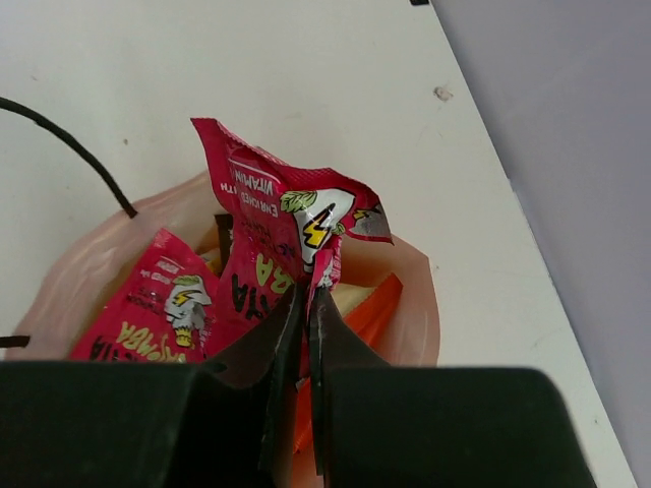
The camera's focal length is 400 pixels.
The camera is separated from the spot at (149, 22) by 19.6 inches.
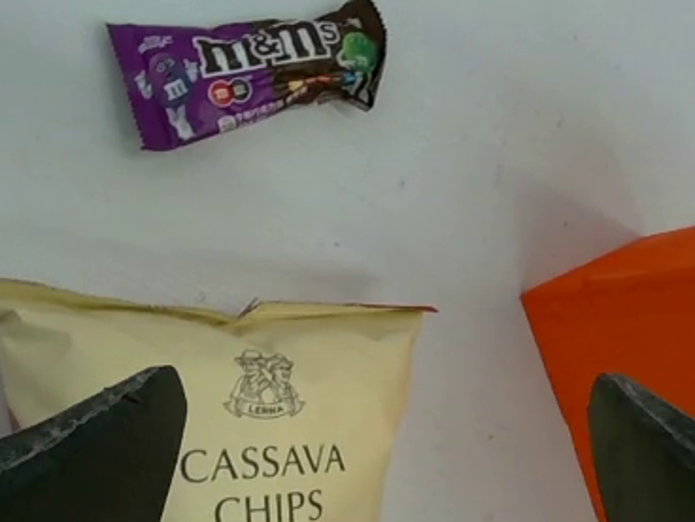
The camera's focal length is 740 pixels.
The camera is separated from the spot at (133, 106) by 13.5 inches.
